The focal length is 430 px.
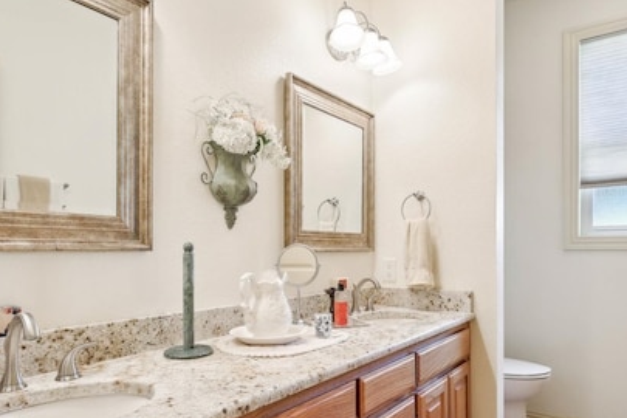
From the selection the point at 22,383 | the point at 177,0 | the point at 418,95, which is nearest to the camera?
the point at 22,383

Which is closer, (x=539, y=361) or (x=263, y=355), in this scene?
(x=263, y=355)

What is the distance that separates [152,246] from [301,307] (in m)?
0.73

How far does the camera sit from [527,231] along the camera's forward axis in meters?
2.76

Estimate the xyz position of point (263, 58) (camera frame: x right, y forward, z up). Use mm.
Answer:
(-198, 1838, 604)

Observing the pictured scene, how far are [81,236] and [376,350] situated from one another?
35.6 inches

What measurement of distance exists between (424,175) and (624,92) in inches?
55.3

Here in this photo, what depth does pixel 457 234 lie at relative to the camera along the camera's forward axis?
82.8 inches

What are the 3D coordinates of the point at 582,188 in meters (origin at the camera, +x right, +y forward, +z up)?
(1.67, 2.62, 0.12)

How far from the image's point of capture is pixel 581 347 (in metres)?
2.49

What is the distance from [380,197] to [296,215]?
0.69 m

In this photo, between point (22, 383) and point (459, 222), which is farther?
point (459, 222)

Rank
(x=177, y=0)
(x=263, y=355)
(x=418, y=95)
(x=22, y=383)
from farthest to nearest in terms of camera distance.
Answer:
(x=418, y=95), (x=177, y=0), (x=263, y=355), (x=22, y=383)

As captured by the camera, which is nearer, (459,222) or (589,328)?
(459,222)

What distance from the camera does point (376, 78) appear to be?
8.19 ft

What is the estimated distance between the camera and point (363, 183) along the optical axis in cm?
234

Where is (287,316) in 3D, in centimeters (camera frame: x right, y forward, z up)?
(-8, 133, -34)

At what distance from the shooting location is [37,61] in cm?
118

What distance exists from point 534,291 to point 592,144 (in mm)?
972

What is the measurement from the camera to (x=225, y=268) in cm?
159

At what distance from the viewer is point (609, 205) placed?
2.55m

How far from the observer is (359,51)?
7.23 ft

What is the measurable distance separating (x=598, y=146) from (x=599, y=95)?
0.31 metres
